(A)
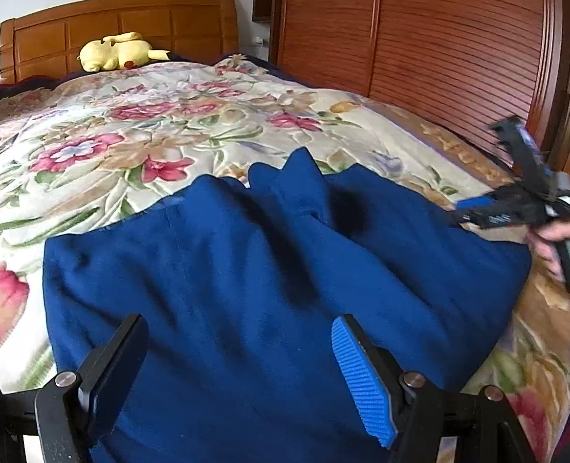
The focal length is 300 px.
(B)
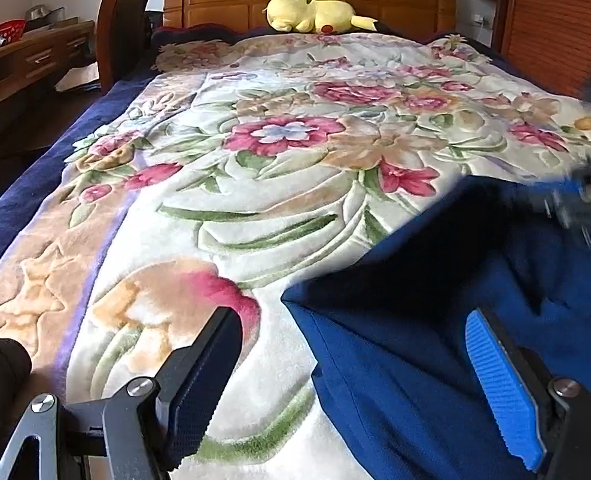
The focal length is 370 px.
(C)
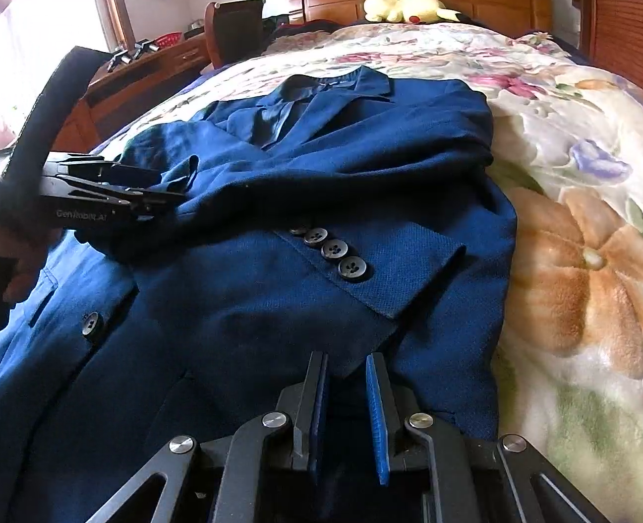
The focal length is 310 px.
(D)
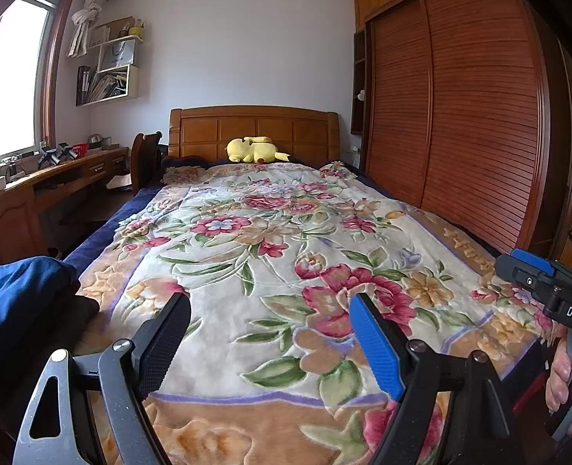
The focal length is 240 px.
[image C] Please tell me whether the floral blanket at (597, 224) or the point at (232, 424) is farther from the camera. the floral blanket at (597, 224)
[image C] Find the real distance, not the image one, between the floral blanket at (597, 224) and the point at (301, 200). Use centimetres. 18.8 cm
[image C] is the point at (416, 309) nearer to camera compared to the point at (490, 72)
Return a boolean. true
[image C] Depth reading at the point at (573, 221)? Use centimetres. 14.2 cm
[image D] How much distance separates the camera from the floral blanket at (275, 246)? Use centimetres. 72.3 cm
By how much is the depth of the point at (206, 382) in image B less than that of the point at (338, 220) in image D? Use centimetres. 83.0 cm
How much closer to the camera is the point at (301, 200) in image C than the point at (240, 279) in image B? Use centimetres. 16.7 cm
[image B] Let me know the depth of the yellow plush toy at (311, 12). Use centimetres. 131.1 cm
